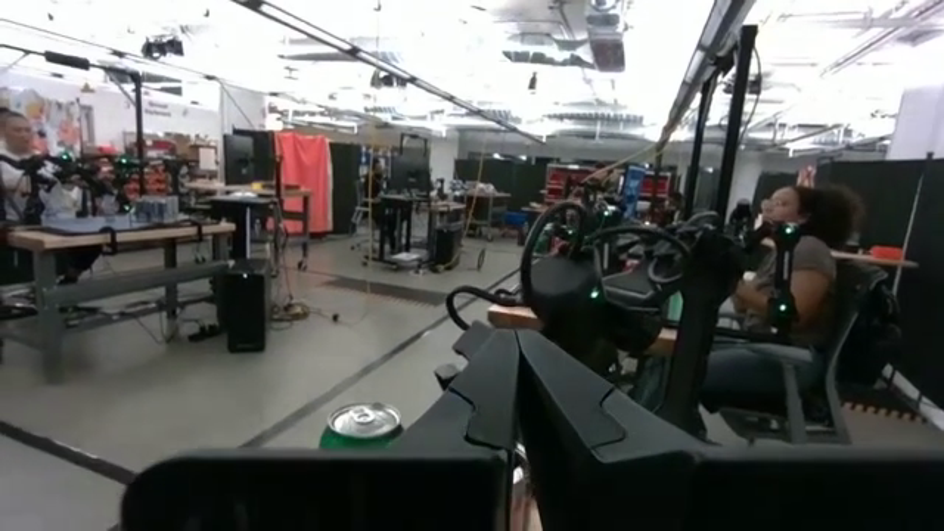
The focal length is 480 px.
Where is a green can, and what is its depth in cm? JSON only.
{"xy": [365, 427], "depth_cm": 35.1}
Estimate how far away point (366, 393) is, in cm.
289.7
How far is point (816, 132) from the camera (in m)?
4.650
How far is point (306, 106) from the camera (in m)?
5.709
